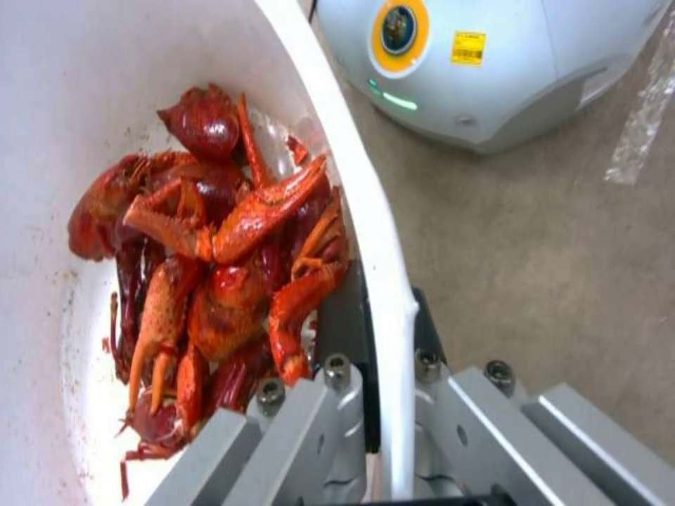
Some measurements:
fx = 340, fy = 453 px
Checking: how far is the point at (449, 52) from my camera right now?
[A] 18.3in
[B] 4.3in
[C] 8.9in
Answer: A
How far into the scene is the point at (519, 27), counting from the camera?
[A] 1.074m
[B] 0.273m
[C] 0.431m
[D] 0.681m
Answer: C
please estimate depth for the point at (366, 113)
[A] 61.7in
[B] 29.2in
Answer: B
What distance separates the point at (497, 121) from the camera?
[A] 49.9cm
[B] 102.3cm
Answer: A
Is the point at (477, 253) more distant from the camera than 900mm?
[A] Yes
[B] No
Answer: B
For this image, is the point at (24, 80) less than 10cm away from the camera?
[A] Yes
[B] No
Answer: B
